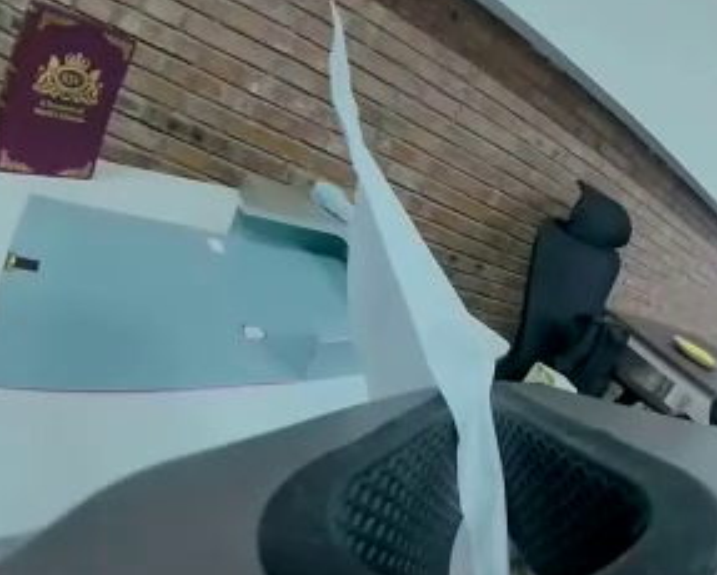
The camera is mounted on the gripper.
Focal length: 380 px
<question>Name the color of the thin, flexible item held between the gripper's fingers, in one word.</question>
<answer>White</answer>
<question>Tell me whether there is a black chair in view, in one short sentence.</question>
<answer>Yes, there is a black chair in view.</answer>
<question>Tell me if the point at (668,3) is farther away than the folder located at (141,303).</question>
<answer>Yes</answer>
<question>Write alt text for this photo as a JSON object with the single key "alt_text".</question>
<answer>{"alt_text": "A tilted wrist-camera view of a gripper holding a thin white sheet above a white table with an open blue-gray folder, with a black office chair and a brick wall in the background."}</answer>
